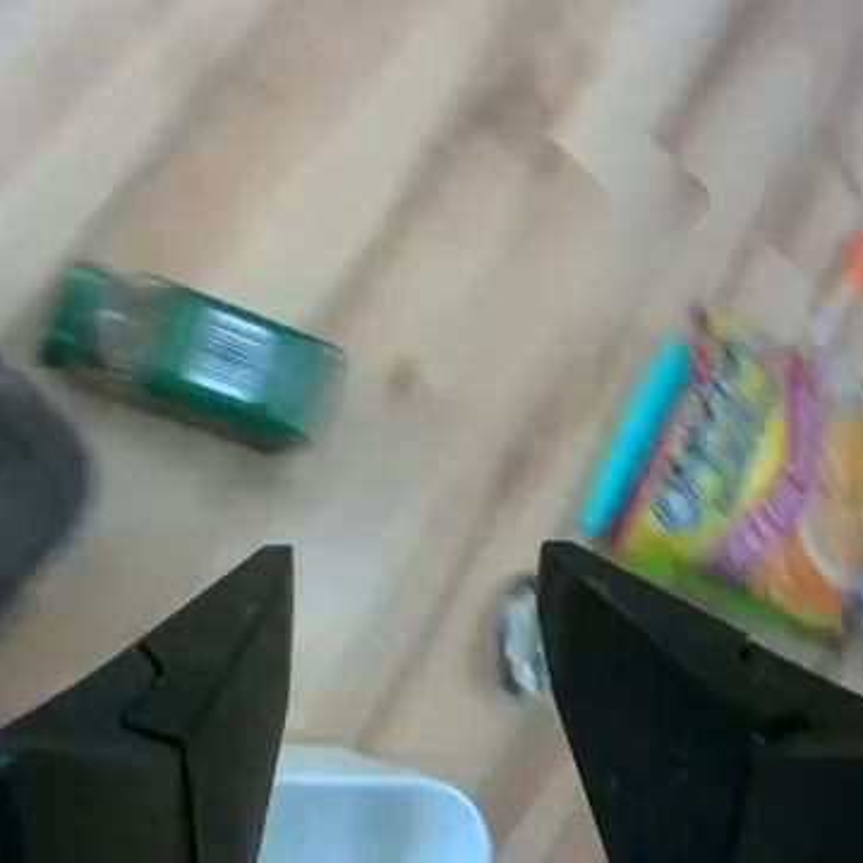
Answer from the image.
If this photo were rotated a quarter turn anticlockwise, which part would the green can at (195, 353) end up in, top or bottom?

bottom

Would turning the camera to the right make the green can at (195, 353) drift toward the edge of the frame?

yes

